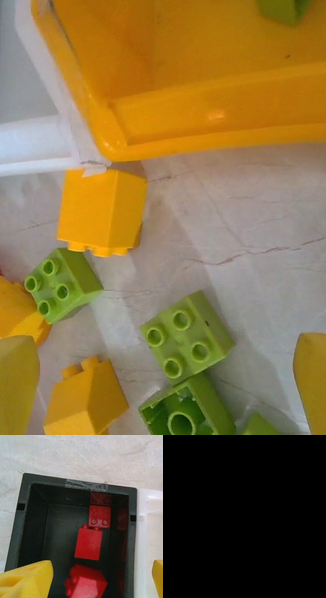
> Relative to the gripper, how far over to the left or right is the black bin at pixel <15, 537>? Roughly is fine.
Left: 8 cm.
